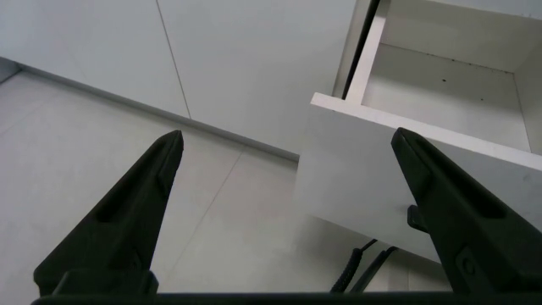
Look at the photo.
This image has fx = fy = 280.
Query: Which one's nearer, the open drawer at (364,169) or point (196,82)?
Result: open drawer at (364,169)
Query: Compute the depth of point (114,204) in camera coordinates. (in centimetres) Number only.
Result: 9
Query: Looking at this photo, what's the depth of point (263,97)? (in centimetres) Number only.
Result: 59
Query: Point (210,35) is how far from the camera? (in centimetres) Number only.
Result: 53
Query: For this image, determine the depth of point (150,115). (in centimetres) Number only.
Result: 89
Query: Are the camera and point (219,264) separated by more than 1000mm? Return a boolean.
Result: False
